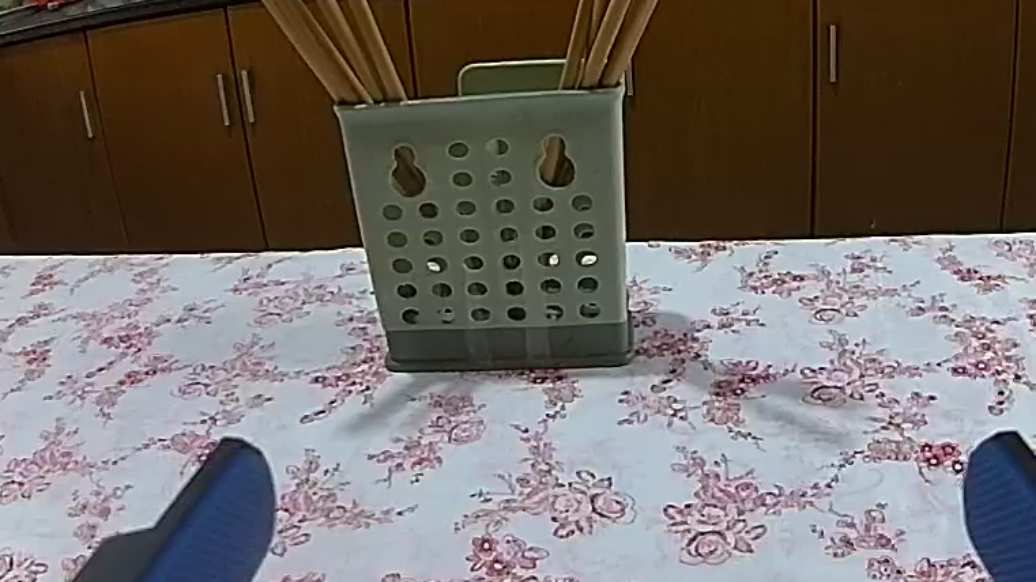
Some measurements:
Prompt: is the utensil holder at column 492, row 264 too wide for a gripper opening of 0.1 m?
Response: Yes

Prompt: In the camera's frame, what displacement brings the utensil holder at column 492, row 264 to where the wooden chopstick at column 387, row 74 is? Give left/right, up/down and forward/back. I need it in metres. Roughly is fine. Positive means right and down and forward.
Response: -0.04, -0.09, -0.04

